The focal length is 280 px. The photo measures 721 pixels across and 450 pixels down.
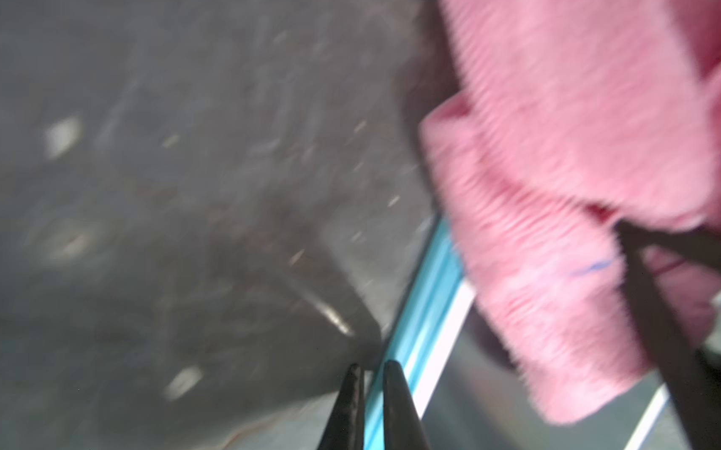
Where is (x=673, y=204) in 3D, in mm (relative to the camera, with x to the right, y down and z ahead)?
(72, -4, 63)

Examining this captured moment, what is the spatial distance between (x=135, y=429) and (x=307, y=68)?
3.76 inches

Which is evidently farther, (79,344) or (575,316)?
(575,316)

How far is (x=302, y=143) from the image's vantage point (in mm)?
70

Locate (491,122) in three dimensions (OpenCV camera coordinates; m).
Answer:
(0.031, -0.023, 0.066)

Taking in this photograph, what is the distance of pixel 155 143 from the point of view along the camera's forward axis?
0.060 m

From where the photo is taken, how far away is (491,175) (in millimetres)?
73

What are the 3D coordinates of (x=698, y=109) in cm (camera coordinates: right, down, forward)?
(7.2, -2.3, 5.8)

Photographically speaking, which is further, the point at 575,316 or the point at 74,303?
the point at 575,316

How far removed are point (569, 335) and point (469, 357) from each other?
1.37 inches

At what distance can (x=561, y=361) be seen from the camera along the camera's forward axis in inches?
3.91

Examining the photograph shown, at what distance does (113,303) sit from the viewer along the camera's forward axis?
0.066 m

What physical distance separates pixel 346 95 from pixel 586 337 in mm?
110

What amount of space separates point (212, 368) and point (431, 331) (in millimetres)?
66

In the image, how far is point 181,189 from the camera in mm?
64

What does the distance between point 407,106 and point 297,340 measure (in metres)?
0.070

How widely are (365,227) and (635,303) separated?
0.099 m

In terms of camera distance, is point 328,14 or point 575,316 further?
point 575,316

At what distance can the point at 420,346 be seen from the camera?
0.095m

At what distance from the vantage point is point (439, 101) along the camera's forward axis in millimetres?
79

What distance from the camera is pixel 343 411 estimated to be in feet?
0.240
